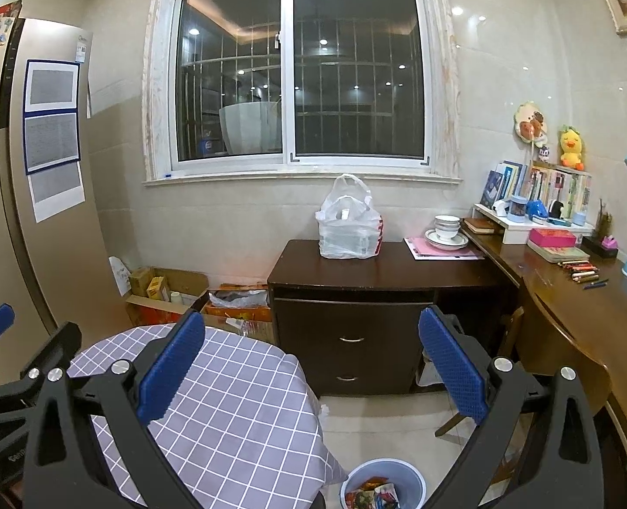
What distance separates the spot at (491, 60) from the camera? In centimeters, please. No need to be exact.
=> 79cm
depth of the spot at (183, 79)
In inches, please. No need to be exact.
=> 45in
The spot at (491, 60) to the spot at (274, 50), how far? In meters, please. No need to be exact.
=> 1.07m
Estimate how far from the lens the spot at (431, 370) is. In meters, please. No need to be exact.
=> 1.03m
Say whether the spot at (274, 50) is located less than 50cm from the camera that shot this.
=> no
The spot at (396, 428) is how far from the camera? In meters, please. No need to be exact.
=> 0.95m
